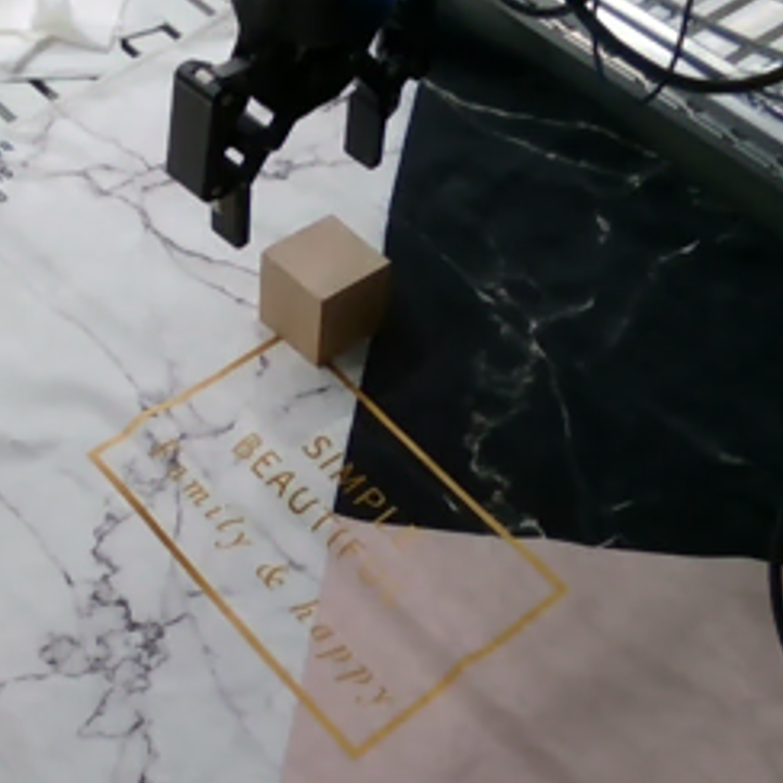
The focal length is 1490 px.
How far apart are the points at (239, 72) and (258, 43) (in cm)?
1.5
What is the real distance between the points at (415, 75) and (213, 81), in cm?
13.8
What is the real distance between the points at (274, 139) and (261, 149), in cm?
0.8
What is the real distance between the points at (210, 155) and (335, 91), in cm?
7.8
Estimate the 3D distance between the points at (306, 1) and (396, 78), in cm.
12.1
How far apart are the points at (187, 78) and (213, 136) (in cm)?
2.7
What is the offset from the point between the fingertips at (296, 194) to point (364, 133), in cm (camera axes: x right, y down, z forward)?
3.4, -3.2, 0.4
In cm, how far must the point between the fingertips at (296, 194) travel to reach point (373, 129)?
5.0
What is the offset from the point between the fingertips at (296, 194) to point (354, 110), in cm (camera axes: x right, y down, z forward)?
2.9, -4.2, 0.1
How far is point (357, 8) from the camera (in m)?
0.625
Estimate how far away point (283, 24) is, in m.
0.629
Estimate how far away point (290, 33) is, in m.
0.631
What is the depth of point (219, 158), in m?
0.664
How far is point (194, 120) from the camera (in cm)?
65.4
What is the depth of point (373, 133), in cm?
74.4
